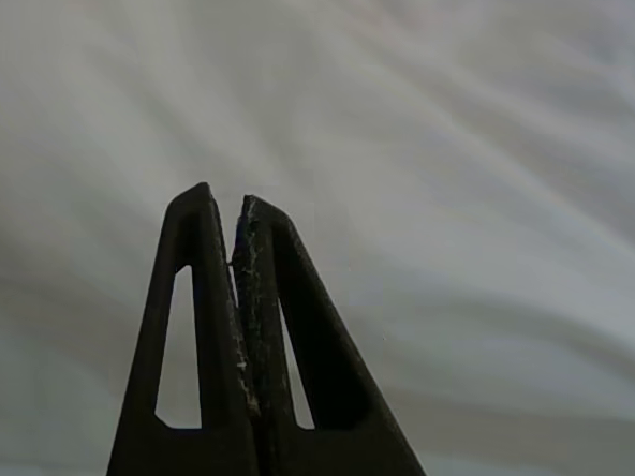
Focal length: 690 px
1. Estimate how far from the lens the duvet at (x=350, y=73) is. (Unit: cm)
It's about 32.4 cm away.
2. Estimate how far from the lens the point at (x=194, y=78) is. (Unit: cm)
It's about 31.1 cm away.
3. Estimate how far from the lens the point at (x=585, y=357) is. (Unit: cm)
It's about 33.2 cm away.
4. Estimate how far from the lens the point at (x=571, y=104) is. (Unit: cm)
It's about 36.8 cm away.
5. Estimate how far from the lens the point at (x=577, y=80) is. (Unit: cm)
It's about 37.7 cm away.
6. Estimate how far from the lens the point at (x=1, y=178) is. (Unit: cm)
It's about 28.5 cm away.
